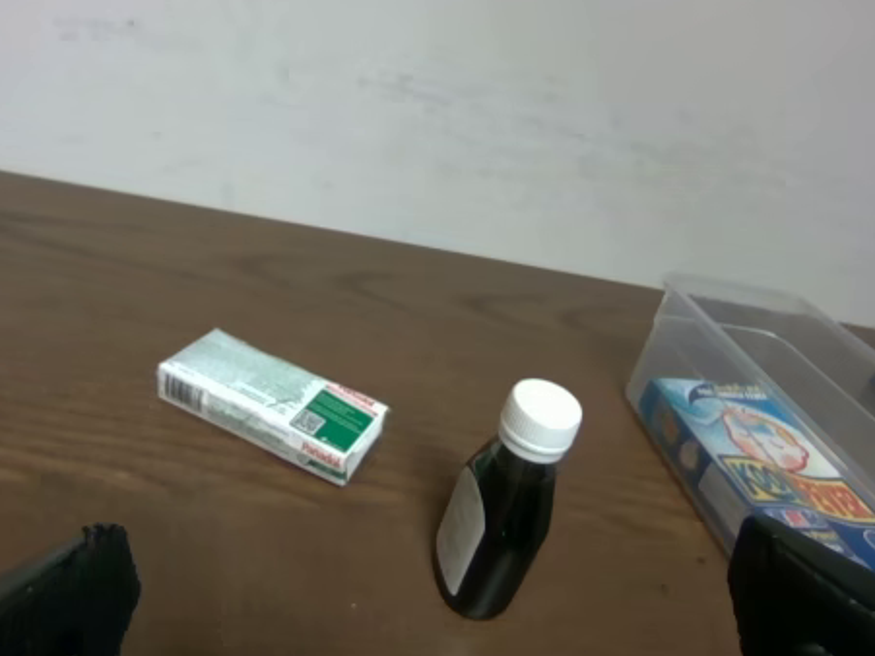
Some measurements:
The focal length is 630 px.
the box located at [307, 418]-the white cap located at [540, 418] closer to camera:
white cap
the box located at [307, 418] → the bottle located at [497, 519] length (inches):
4.8
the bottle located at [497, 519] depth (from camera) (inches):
10.3
